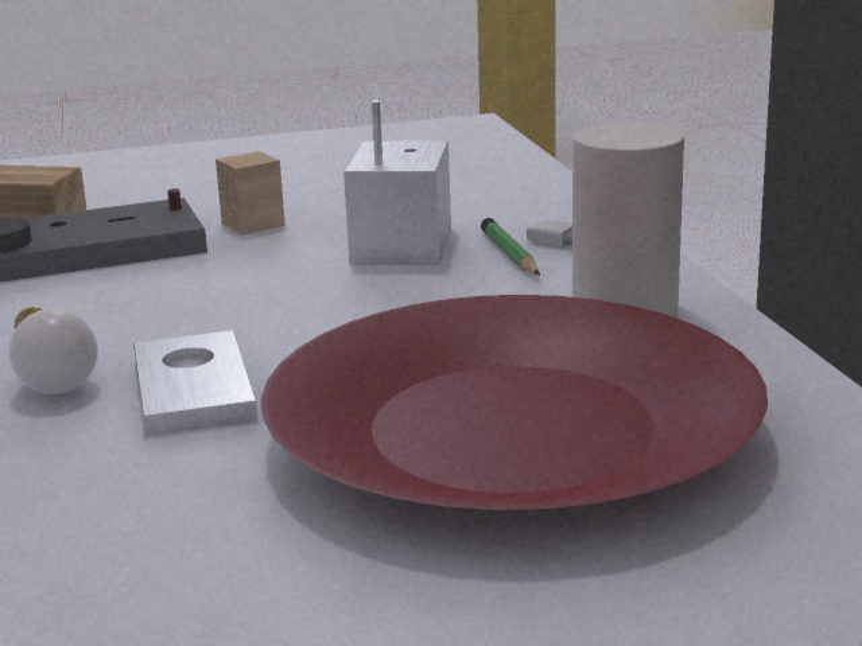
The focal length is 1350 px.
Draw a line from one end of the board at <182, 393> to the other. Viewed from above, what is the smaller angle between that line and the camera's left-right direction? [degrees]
76
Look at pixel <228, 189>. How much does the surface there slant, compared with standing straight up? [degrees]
0
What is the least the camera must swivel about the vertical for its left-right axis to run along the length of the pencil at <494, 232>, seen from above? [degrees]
75
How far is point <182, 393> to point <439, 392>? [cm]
10.7
